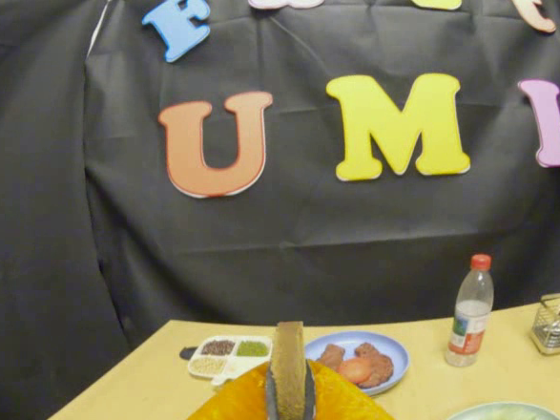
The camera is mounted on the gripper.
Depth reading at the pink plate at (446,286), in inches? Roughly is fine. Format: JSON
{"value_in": null}
Can the camera see the worktop right now? Format: JSON
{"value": true}
